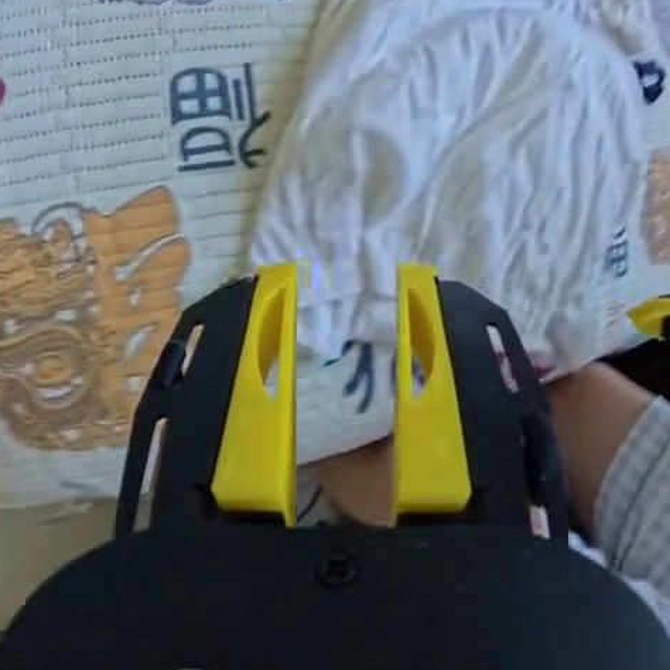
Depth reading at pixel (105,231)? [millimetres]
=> 203
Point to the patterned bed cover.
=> (86,31)
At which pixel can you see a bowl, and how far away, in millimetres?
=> not visible
